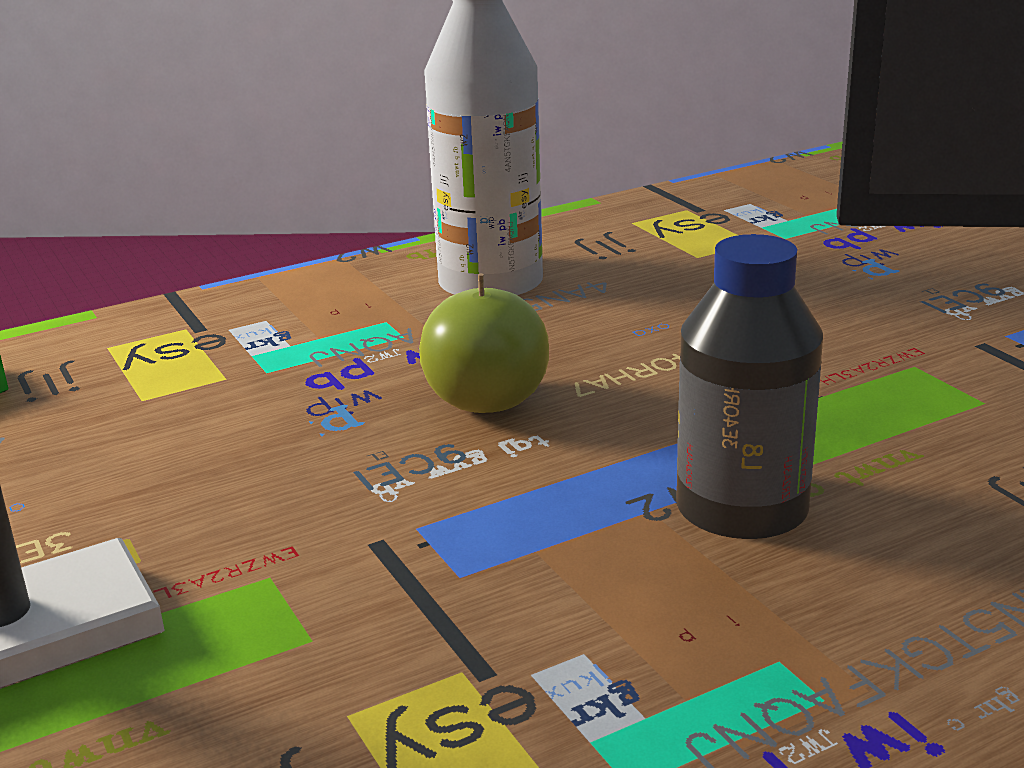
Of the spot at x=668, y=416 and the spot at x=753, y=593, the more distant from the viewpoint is the spot at x=668, y=416.
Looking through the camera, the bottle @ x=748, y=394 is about 19.0 in away.
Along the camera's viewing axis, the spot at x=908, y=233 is 31.2 in out.
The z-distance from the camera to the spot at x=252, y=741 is 16.5 in.
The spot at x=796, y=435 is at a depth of 19.5 in.
